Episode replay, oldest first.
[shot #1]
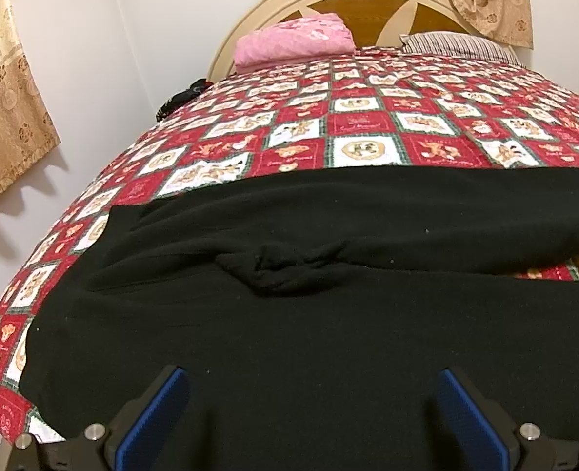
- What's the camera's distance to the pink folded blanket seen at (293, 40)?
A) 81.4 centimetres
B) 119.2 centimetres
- B
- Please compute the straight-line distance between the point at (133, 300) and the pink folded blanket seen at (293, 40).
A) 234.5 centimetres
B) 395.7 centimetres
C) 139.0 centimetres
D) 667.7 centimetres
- C
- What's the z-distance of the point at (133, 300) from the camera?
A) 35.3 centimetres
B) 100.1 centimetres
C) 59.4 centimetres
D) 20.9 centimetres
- D
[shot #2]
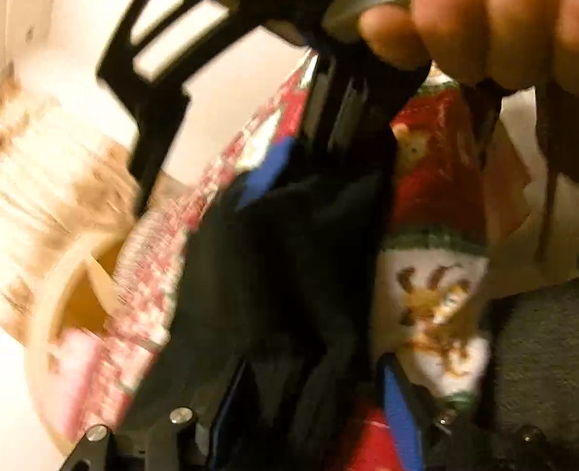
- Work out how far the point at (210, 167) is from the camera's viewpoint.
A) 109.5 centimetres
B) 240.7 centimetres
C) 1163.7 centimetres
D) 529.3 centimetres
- A
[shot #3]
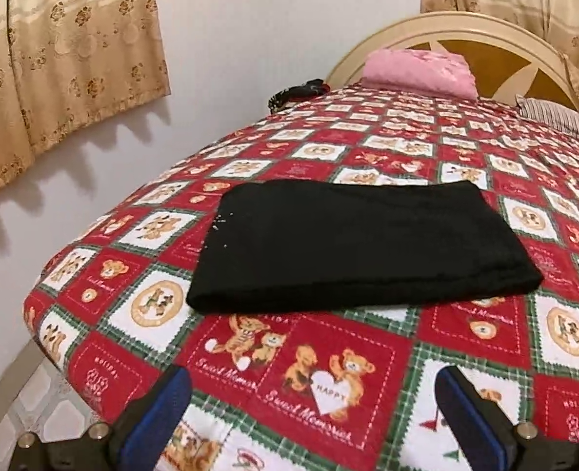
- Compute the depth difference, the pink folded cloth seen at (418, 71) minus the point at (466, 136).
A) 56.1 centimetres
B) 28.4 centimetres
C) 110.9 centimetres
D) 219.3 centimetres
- A
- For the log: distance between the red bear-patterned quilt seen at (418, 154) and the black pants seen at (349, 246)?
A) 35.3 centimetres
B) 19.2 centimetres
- A
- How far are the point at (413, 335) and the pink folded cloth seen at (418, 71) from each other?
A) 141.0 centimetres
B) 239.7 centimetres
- A
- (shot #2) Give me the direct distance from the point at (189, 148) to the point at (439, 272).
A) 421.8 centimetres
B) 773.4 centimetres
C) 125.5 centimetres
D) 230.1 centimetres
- D
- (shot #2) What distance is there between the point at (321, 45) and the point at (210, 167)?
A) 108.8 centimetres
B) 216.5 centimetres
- A
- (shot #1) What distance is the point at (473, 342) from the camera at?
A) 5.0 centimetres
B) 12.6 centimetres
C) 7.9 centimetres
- B
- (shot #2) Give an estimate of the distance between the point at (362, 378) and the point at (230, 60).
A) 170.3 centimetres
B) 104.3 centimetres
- A
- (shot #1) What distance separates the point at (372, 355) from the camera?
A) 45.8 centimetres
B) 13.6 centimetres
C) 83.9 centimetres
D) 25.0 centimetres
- B
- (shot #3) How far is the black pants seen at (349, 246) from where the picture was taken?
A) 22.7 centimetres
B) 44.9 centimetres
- A
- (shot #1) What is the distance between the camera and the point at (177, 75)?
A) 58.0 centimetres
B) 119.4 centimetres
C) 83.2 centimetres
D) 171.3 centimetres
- D
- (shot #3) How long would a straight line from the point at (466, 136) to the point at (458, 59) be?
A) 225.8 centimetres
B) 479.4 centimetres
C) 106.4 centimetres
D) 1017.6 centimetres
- C
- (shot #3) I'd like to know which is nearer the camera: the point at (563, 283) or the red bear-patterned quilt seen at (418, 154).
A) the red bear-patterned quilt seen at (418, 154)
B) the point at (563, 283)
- B
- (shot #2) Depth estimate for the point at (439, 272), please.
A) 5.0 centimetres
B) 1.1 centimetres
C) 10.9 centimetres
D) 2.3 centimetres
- C
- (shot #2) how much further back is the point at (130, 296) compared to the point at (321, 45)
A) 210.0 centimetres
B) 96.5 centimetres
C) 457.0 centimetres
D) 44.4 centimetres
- B
